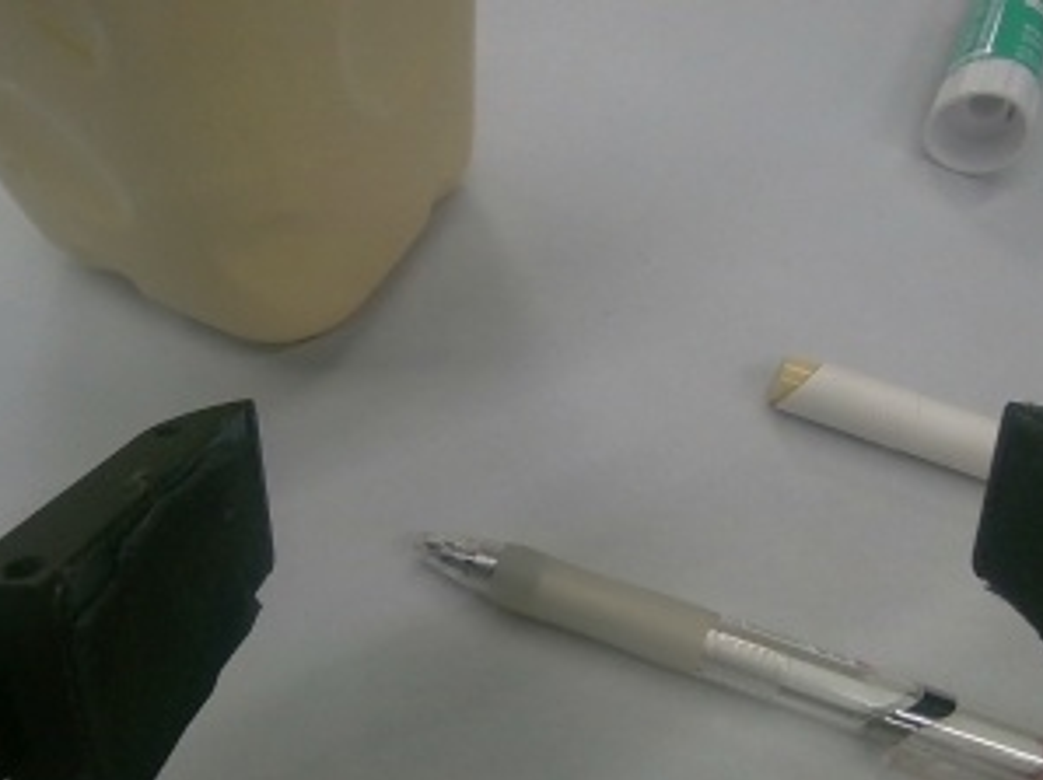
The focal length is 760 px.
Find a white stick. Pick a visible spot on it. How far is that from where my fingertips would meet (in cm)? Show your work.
Where the fingertips would meet: pixel (610, 433), depth ≈ 11.2 cm
White stick: pixel (827, 393), depth ≈ 15.8 cm
Ahead = object depth − fingertip depth = 15.8 − 11.2 = 4.6 cm
Right of the fingertips ≈ 4.9 cm
Down from the fingertips ≈ -0.8 cm
Total distance = √(ahead² + right² + down²) = √(4.6² + 4.9² + (-0.8)²) = 6.8 cm
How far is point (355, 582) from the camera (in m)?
0.141
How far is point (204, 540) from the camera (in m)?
0.077
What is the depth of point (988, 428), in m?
0.156
